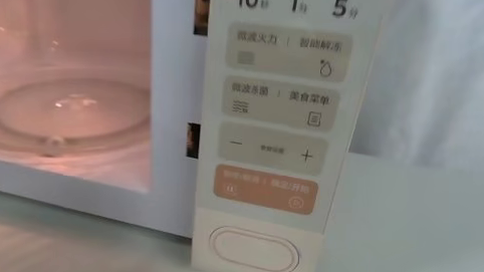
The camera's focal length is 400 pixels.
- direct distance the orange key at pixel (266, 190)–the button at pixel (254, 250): 4.7 cm.
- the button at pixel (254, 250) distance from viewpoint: 25.4 cm.
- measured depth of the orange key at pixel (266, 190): 23.1 cm.
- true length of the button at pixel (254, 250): 5.8 cm.
